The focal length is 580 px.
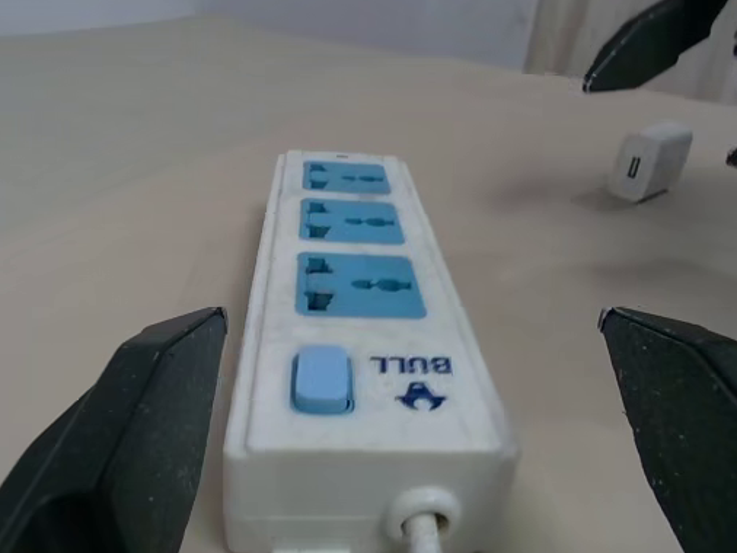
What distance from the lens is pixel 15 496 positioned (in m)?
0.057

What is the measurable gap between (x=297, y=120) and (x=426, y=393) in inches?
12.41

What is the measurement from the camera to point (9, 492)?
57 millimetres

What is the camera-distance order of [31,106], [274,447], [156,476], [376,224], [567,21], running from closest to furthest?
[156,476] < [274,447] < [376,224] < [31,106] < [567,21]

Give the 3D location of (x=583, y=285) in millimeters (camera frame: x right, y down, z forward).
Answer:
(90, 4, 241)

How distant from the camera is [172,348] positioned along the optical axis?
0.077 m

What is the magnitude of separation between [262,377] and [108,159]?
0.747 feet

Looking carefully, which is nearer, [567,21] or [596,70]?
[596,70]

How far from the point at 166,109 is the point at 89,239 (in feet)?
0.630

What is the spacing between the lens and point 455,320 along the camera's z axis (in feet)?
0.489

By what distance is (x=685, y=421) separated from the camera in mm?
79

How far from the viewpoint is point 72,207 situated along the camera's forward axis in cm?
24.6

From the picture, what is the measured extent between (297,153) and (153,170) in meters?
0.092

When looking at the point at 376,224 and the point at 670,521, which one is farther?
the point at 376,224

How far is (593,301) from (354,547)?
152 mm

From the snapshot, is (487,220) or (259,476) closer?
(259,476)

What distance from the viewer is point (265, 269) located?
0.162 meters

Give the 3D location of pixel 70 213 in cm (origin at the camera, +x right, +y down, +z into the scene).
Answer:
(-12.7, -2.7, 24.2)

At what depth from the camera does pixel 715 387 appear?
0.236 ft

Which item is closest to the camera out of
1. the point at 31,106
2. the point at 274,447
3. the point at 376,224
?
the point at 274,447

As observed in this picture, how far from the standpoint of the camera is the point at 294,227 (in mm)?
186

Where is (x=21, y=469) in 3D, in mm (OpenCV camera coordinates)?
(-37, 21, 60)

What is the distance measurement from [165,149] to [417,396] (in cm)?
25.6
